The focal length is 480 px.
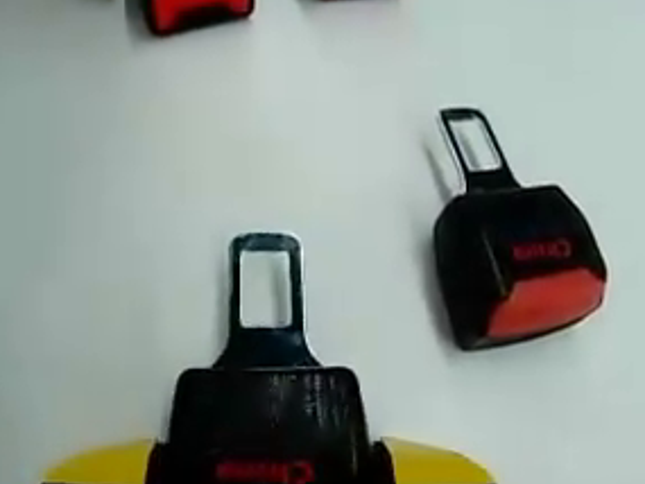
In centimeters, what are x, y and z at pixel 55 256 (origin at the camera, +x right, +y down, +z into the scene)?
(-9.2, 0.5, 14.8)

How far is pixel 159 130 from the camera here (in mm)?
180

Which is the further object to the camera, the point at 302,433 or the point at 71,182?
the point at 71,182

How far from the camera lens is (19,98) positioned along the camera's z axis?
7.13 inches

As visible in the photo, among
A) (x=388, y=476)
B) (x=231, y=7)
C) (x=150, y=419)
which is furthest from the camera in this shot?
(x=231, y=7)

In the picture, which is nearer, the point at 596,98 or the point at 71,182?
the point at 71,182

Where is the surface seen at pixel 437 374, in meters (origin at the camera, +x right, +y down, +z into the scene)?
(0.038, 0.042, 0.147)

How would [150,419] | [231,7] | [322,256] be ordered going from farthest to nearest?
[231,7], [322,256], [150,419]

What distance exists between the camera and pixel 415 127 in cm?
19.7

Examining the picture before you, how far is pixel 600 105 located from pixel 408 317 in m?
0.181

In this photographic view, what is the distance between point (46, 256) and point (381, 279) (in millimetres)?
116

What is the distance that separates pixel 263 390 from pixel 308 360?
2.3 centimetres

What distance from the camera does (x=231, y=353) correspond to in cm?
13.3

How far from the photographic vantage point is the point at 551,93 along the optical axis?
22.5 cm

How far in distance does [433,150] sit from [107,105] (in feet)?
0.452

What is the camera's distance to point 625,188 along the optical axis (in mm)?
201

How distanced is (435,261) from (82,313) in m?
0.121

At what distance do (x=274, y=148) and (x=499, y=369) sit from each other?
115 mm

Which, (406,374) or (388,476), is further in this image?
(406,374)

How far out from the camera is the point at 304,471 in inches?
4.09

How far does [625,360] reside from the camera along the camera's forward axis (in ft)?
0.517

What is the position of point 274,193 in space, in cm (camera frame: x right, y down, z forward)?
(-1.7, -1.8, 17.2)

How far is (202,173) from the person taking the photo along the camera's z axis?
17.2 centimetres
